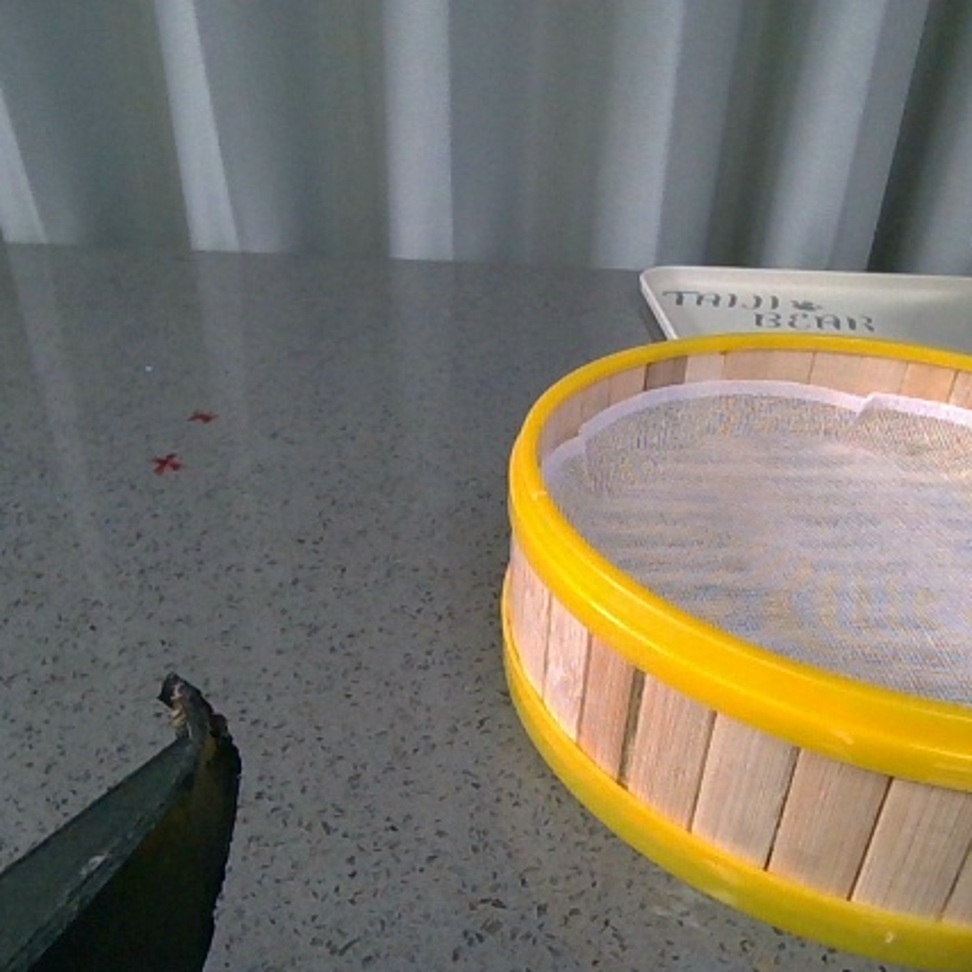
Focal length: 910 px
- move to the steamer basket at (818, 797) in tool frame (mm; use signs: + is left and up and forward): -50, -63, 56
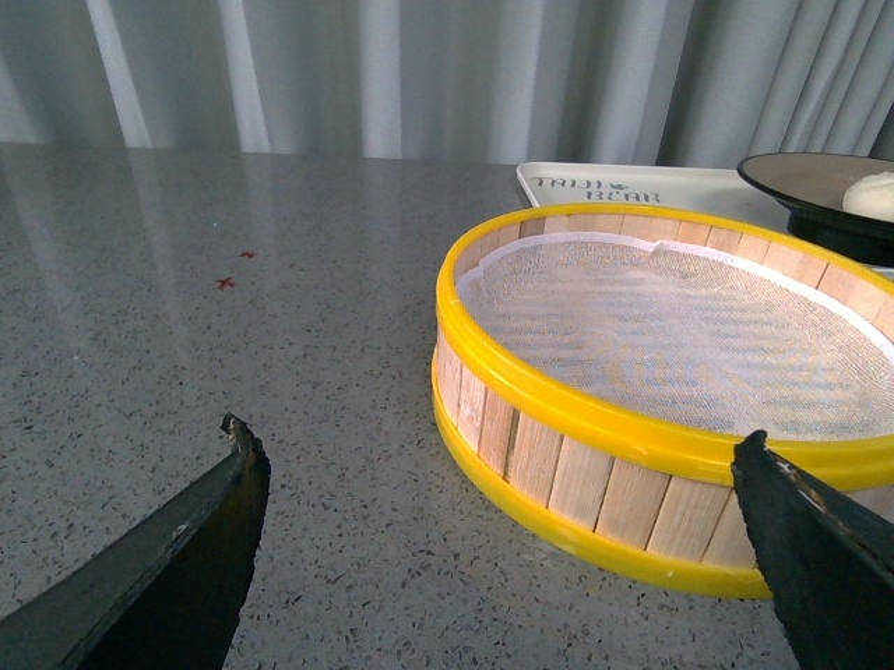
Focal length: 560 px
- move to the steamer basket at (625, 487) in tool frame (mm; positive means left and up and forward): -50, -63, 57
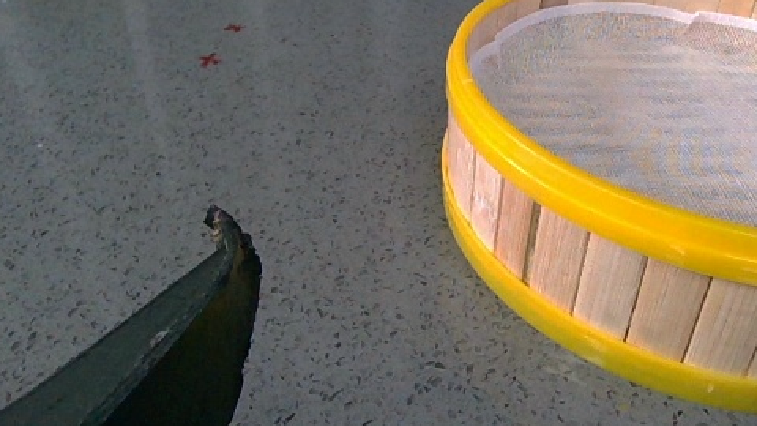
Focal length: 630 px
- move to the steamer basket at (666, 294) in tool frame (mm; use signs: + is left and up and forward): -51, -64, 56
